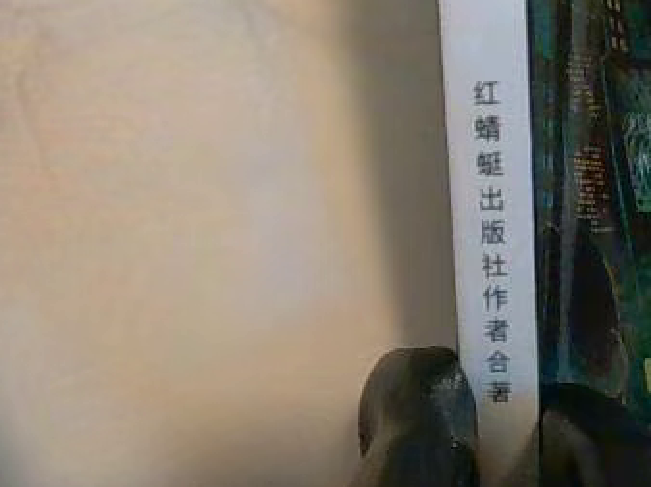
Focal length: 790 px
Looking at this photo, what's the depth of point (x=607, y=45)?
That's 11.6cm.

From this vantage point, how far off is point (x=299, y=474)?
Roughly 10.7cm from the viewpoint.

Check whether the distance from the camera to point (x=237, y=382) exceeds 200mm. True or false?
false

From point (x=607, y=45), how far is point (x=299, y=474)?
Straight line: 7.6cm.

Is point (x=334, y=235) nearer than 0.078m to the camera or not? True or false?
false

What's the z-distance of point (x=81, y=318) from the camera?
Looks like 11.2cm.

